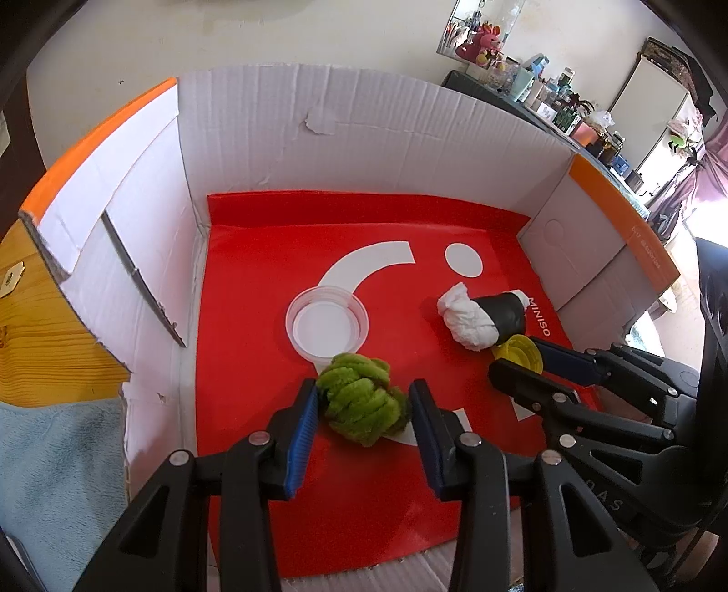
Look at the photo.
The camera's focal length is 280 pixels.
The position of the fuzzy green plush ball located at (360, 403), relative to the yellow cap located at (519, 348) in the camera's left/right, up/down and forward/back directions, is 95 millimeters left, 14 millimeters down and 46 millimeters back.
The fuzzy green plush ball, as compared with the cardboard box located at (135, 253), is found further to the right in the image.
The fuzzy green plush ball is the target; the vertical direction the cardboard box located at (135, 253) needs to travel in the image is down.
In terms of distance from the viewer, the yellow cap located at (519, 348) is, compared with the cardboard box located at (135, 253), farther.
